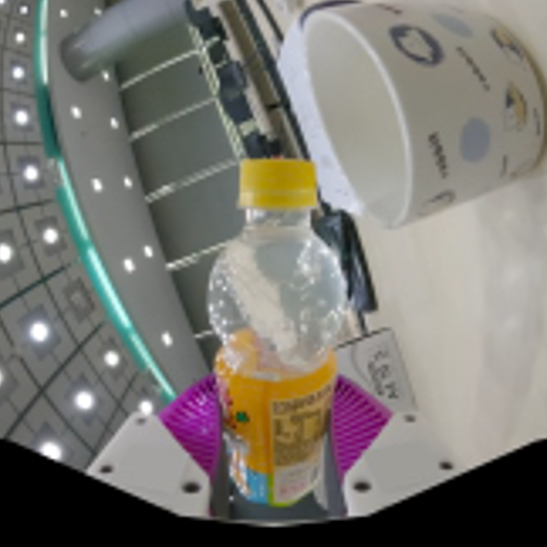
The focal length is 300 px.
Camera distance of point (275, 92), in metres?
1.43 m

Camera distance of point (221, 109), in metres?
4.90 m

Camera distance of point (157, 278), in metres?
4.68 m

